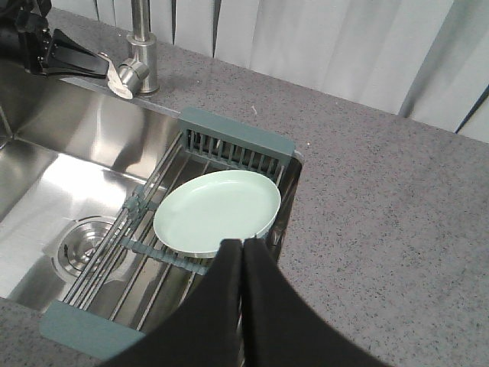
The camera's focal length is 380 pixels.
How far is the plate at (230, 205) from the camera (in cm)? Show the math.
Physical span ~ 17.9 cm
Endpoints: (157, 236), (276, 187)
Span in pixels = sqrt((276 - 157)**2 + (236 - 187)**2) = 129 px
Distance = focal length * physical span / span in pixels = 380 * 17.9 / 129 = 52.7 cm
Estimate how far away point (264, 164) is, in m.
0.617
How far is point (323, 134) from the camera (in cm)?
63.4
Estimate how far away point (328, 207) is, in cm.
53.3
